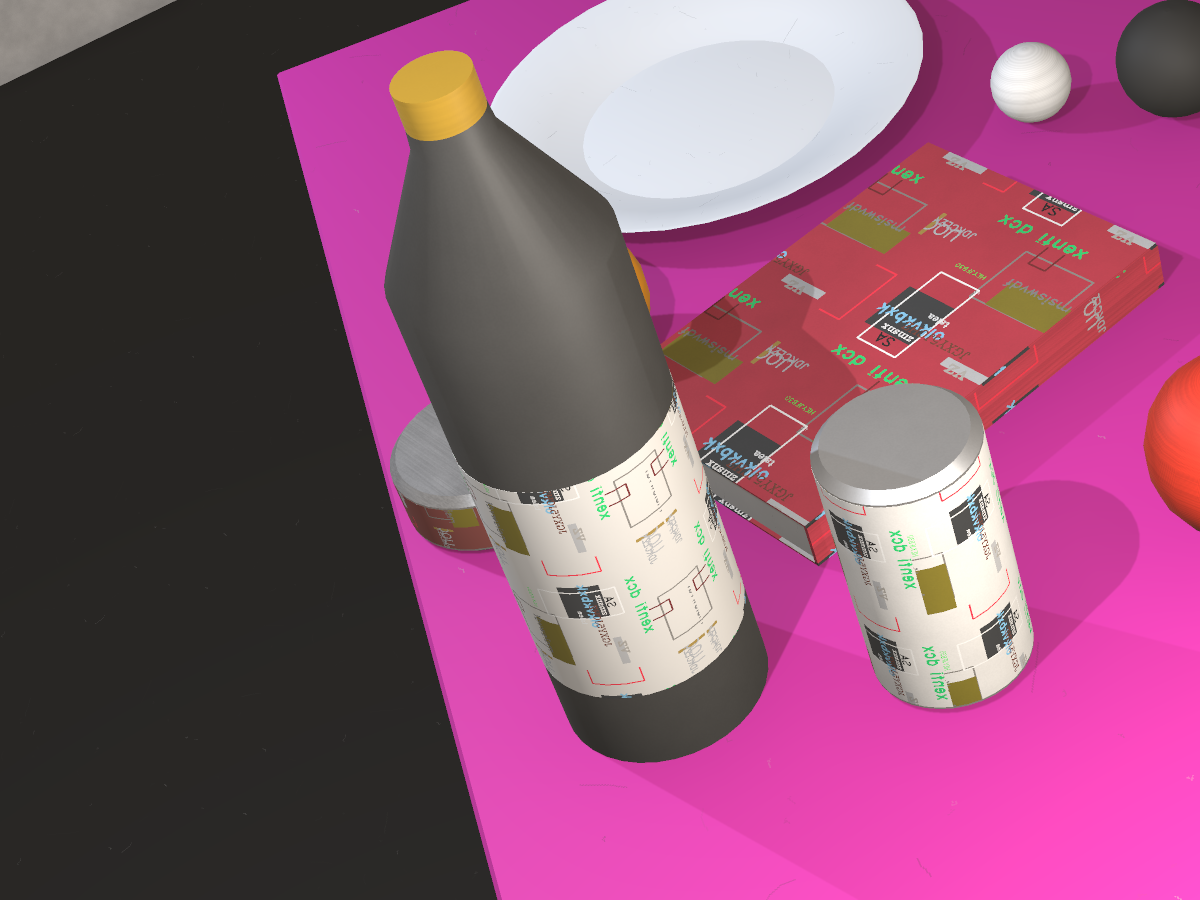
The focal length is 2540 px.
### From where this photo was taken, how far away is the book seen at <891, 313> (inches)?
45.7

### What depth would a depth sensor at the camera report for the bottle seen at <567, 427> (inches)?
36.0

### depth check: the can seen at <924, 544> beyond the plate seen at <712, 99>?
No.

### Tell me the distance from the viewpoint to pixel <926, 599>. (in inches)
37.9

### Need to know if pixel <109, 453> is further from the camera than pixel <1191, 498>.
Yes.

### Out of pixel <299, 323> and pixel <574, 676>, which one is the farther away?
pixel <299, 323>

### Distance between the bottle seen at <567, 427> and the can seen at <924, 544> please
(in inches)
5.6

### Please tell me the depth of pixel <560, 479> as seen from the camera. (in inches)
36.6

